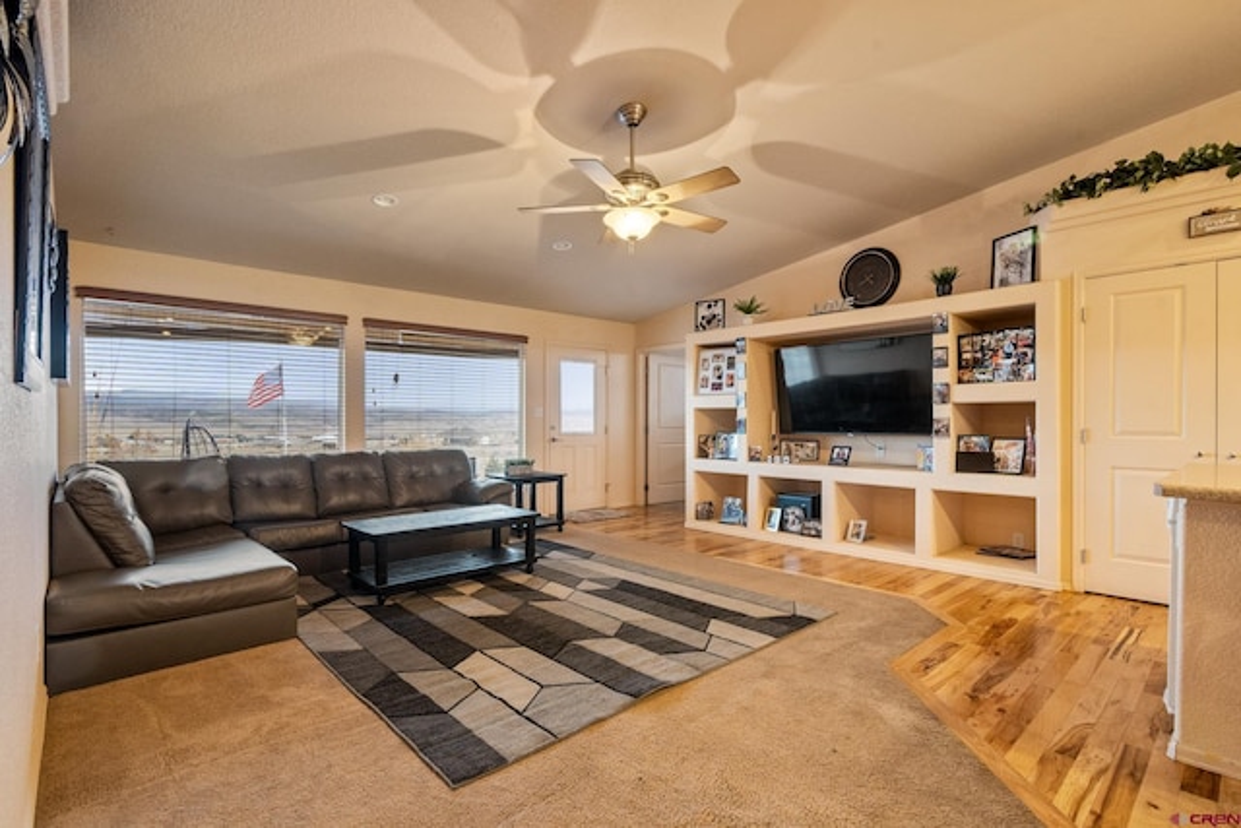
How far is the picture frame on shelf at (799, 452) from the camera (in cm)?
555.9
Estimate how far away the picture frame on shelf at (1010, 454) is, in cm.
416.0
